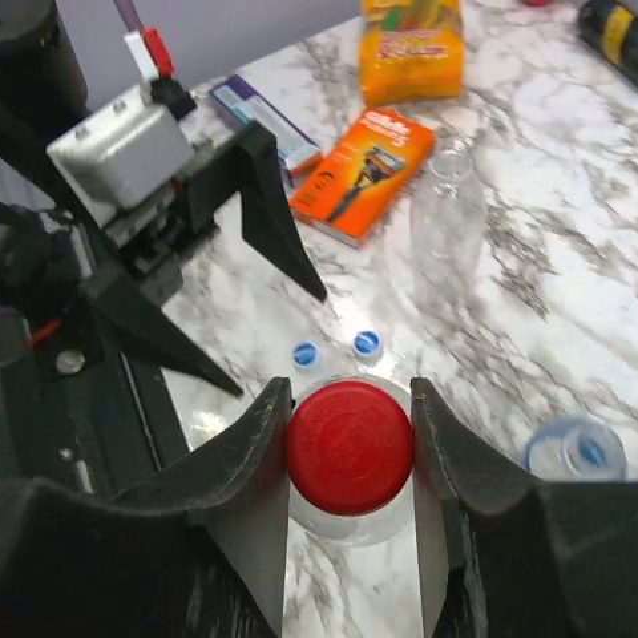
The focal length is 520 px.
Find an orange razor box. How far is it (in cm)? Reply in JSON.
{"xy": [351, 189], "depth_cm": 60.5}
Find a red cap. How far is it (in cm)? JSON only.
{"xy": [351, 444], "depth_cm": 12.0}
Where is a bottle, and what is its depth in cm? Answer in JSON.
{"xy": [573, 448], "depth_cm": 28.7}
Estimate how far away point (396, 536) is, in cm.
46.0
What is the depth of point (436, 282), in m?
0.491
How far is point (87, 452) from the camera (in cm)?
51.8
